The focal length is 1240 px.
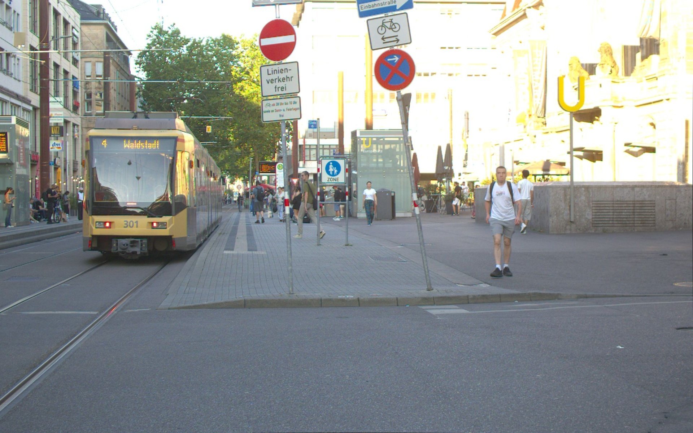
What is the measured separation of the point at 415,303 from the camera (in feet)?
53.7

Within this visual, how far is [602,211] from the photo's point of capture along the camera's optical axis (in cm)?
3549

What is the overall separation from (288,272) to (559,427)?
1360 cm

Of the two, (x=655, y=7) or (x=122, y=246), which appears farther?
(x=655, y=7)

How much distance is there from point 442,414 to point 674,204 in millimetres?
28622

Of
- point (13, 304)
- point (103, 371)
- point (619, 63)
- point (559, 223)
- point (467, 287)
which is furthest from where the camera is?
point (619, 63)

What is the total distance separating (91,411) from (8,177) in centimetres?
4313

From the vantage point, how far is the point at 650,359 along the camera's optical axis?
1110 centimetres

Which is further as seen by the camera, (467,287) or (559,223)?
(559,223)

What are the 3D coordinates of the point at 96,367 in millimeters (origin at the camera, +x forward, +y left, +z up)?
(10939, 2187, -1366)

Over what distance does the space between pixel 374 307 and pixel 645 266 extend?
8.74 m

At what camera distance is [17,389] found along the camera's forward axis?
9791 mm

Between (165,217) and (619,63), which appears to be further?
(619,63)

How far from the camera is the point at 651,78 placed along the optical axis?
67358 mm

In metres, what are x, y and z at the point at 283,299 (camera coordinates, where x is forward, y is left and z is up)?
(16.21, 0.80, -1.14)

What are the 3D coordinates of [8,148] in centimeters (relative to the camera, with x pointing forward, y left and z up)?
(4454, 1208, 228)

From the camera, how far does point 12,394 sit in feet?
31.5

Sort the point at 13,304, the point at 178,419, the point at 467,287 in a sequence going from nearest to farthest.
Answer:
the point at 178,419 → the point at 13,304 → the point at 467,287

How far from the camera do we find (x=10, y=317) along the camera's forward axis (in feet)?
50.7

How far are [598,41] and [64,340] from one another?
218 feet

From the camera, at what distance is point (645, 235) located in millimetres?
33503

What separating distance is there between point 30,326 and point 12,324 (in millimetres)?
290

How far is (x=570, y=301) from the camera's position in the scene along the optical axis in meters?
17.3
